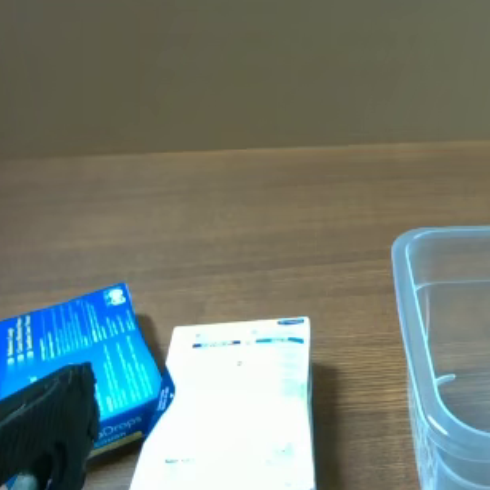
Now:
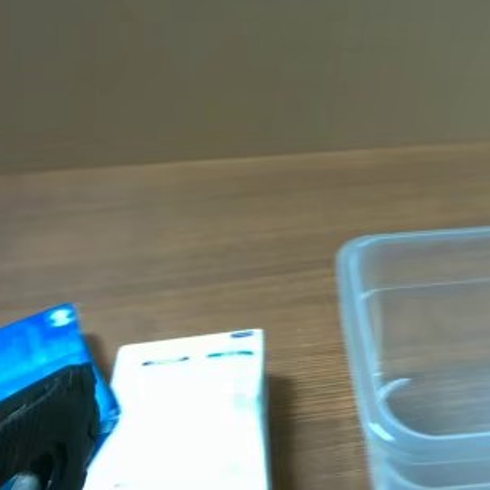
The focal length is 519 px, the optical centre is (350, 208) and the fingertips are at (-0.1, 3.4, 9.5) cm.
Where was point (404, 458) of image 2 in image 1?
[461, 454]
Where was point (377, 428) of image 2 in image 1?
[433, 422]
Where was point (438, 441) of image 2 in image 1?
out of view
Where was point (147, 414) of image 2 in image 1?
[197, 395]
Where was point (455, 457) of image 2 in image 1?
out of view
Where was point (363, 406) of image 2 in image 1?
[415, 399]
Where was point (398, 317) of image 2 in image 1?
[449, 312]
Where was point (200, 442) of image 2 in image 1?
[250, 426]
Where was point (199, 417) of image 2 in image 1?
[249, 401]
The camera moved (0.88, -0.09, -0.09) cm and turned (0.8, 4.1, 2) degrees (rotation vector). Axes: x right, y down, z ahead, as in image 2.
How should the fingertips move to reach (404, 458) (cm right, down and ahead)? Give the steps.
Same point in image 1: (461, 454)
Lens distortion: small
Without the rotation = (461, 454) rotated by (-0.8, -4.1, -2) degrees = (432, 456)
Disparity in x = 432 - 404 = 28 px
Pixels from centre = 432 - 350 = 82 px
Depth = (focal length * move right - pixels from centre * move ahead) / disparity = (519 * 0.88 - 82 * (-0.09)) / 28 = (456.72 - (-7.38)) / 28 = 464.1 / 28 = 16.6 cm
Right of the camera = (x - centre x) * depth / focal length = (404 - 350) * 16.6 / 519 = 1.7 cm
Down from the camera = (y - centre y) * depth / focal length = (458 - 208) * 16.6 / 519 = 8.0 cm
From the fingertips = (right, down, depth) - fingertips = (1.7, 8.0, 16.6) - (-0.1, 3.4, 9.5) = (1.8, 4.6, 7.1) cm
Is that point where the fingertips would close? no
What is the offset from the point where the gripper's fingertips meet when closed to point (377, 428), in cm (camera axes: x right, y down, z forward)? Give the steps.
Same point in image 1: (433, 422)
Lens distortion: small
Without the rotation = (433, 422) rotated by (-0.8, -4.1, -2) degrees = (403, 426)
Disparity in x = 403 - 377 = 26 px
Pixels from centre = 403 - 350 = 53 px
Depth = (focal length * move right - pixels from centre * move ahead) / disparity = (519 * 0.88 - 53 * (-0.09)) / 26 = (456.72 - (-4.77)) / 26 = 461.49 / 26 = 17.7 cm
Right of the camera = (x - centre x) * depth / focal length = (377 - 350) * 17.7 / 519 = 0.9 cm
Down from the camera = (y - centre y) * depth / focal length = (428 - 208) * 17.7 / 519 = 7.5 cm
From the fingertips = (right, down, depth) - fingertips = (0.9, 7.5, 17.7) - (-0.1, 3.4, 9.5) = (1.0, 4.1, 8.2) cm
Is that point where the fingertips would close? no
